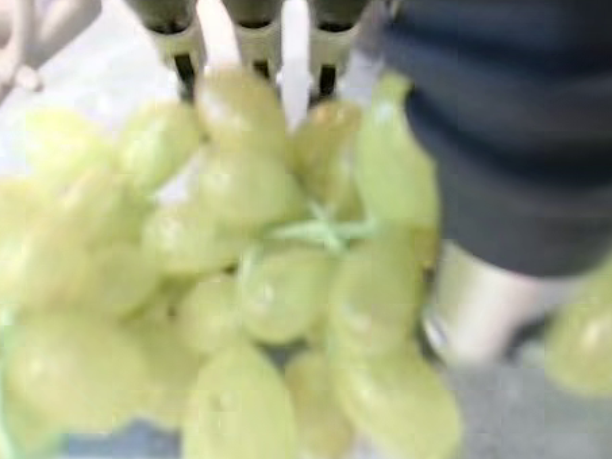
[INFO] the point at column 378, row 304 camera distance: 93 mm
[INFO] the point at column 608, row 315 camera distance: 72 mm
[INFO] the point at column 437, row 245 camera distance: 87 mm
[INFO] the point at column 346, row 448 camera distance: 114 mm
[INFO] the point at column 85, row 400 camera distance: 100 mm
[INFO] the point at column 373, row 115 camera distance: 96 mm
